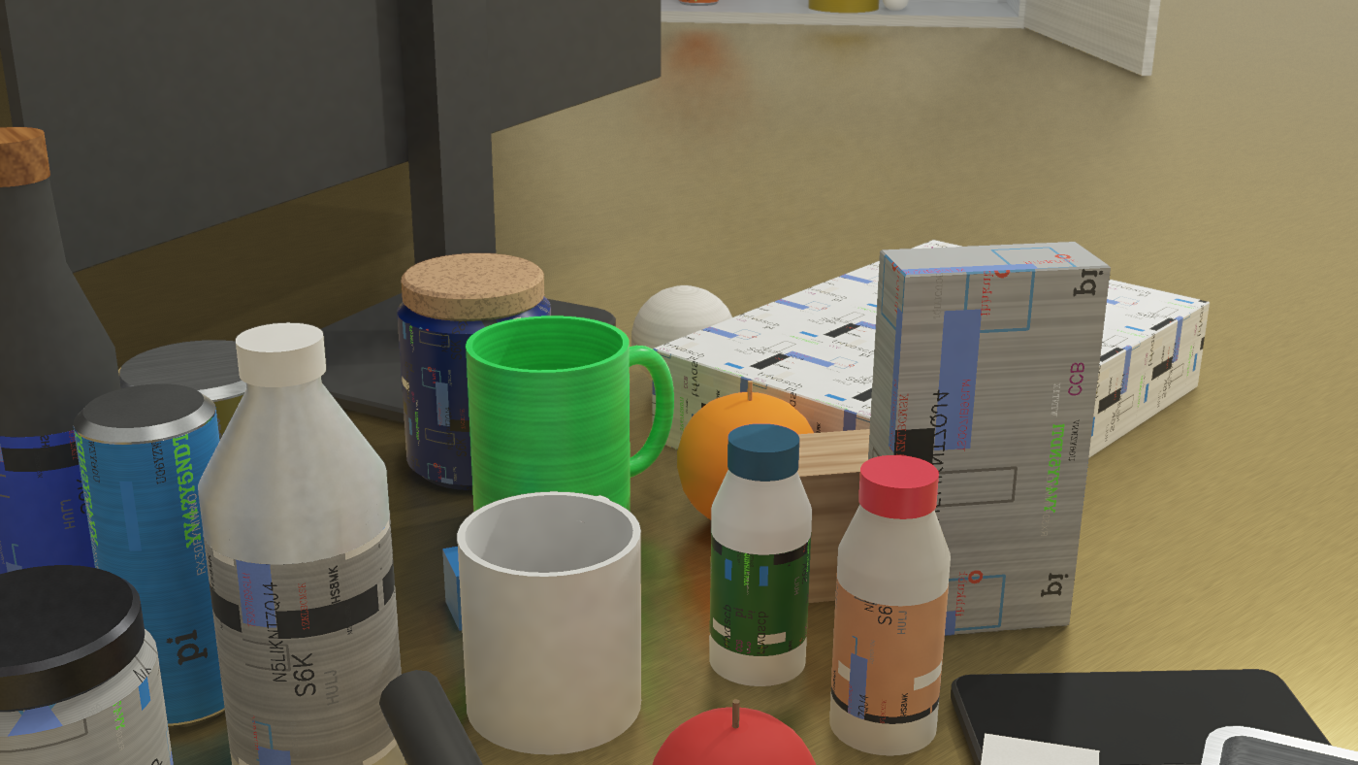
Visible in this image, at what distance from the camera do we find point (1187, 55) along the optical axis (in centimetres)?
214.6

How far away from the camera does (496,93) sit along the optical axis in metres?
1.02

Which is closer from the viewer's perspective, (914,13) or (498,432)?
(498,432)

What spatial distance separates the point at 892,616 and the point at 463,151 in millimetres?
493

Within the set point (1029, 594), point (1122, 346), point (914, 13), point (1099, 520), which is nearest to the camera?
point (1029, 594)

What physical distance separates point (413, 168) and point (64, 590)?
1.699 ft

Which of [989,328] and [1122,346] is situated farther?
[1122,346]

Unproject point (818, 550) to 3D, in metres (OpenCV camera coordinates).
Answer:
(0.065, 0.079, 0.709)

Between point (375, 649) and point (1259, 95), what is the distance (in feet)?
5.32

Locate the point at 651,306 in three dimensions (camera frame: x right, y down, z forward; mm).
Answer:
(-17, -47, 940)

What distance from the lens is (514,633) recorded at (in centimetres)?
58.8

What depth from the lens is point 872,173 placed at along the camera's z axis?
1500 millimetres

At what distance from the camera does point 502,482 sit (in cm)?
73.3

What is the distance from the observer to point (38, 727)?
43.7cm

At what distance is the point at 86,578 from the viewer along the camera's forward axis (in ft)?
1.57

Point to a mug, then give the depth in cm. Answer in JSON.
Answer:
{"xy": [551, 626], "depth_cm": 58.5}

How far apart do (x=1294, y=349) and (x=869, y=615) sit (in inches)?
23.01

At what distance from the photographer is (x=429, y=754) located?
495 millimetres
